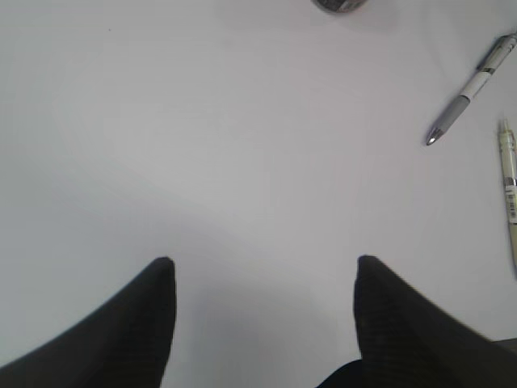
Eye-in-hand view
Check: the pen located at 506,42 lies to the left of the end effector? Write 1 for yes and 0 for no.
0
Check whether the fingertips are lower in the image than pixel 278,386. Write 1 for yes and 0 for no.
0.
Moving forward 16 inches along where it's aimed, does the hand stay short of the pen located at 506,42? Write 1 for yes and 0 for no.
0
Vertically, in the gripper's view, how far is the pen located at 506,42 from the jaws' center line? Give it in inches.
Jog 2.4 inches up.
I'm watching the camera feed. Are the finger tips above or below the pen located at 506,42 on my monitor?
In the 2D image, the finger tips are below the pen located at 506,42.
